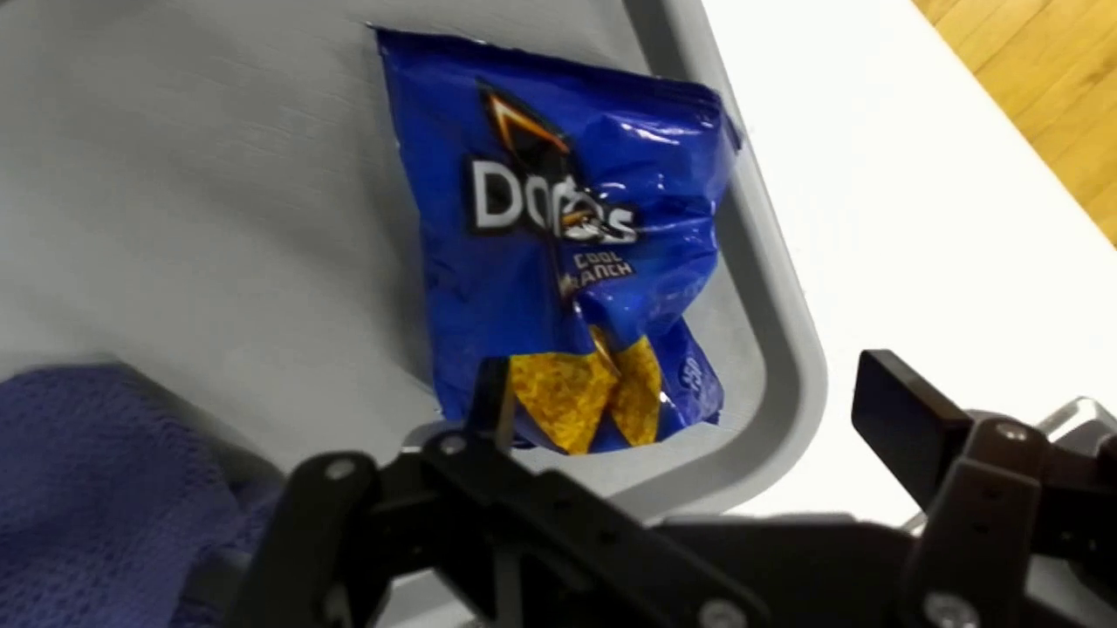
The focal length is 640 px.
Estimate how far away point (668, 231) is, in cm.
19.0
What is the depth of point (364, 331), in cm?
24.9
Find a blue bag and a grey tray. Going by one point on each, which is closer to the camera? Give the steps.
Blue bag: at (568, 155), depth ≈ 17.4 cm
Grey tray: at (211, 232), depth ≈ 23.1 cm
Depths: 17.4 < 23.1
Closer: blue bag
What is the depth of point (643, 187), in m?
0.182
